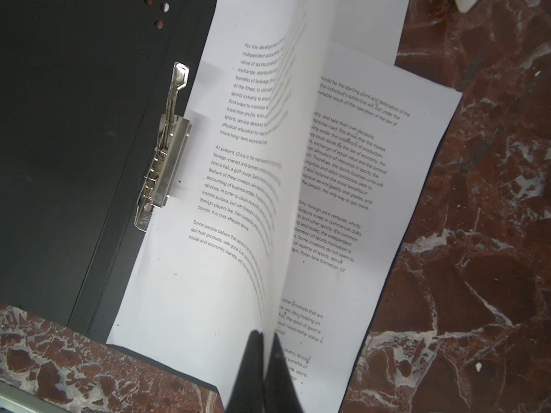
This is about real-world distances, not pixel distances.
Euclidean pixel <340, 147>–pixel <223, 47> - 5.1 inches
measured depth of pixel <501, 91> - 8.7 inches
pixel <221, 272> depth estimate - 8.0 inches
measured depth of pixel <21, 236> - 7.6 inches
